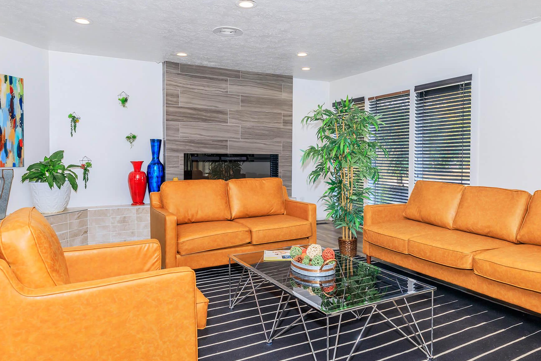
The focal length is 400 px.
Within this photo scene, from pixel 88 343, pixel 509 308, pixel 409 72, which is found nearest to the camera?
pixel 88 343

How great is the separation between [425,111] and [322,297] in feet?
11.9

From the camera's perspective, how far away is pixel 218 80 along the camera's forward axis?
19.6 feet

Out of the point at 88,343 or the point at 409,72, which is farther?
the point at 409,72

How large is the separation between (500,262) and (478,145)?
2.13 metres

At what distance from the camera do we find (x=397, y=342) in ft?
8.10

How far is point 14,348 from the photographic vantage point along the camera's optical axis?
158 cm

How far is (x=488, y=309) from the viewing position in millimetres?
2952

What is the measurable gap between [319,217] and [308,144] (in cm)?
132

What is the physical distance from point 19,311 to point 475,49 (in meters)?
4.72

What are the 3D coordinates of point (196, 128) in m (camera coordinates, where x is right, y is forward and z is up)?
(-1.04, 5.85, 0.75)

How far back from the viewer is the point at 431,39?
14.3 ft

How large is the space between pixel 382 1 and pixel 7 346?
3.36 meters

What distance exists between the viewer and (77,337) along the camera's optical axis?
166 cm

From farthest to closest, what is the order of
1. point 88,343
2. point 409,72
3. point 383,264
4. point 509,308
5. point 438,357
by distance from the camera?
point 409,72
point 383,264
point 509,308
point 438,357
point 88,343

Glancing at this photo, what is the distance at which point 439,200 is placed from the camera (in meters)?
3.84

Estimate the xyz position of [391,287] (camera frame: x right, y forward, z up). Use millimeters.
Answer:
(741, 2393, -652)

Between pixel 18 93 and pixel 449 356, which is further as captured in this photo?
pixel 18 93

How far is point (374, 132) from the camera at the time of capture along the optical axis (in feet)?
19.8

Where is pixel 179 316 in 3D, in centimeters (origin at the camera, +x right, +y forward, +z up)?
(-40, 183, -61)

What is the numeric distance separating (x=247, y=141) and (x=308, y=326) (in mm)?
3894

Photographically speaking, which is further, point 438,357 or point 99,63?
point 99,63

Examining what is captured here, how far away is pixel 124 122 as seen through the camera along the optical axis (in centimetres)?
568
